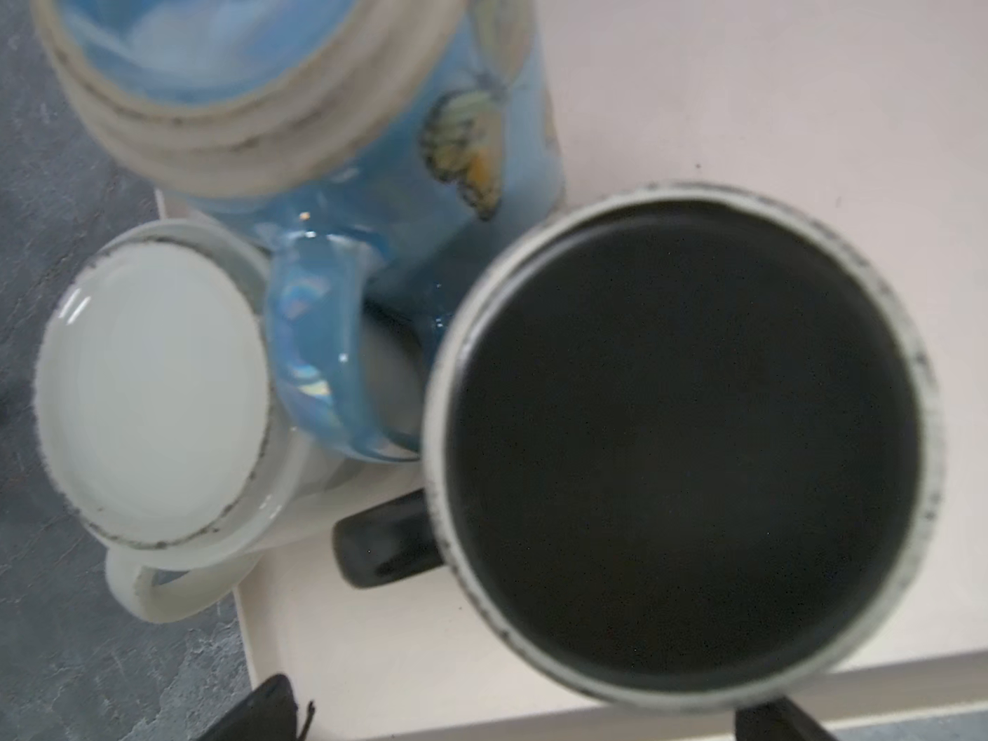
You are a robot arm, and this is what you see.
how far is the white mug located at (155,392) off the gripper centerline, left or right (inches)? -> Left by 3.4in.
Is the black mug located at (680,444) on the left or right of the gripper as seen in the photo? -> Right.
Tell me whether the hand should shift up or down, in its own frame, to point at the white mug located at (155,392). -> Up.
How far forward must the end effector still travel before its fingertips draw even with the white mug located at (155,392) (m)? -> Approximately 0.044m.
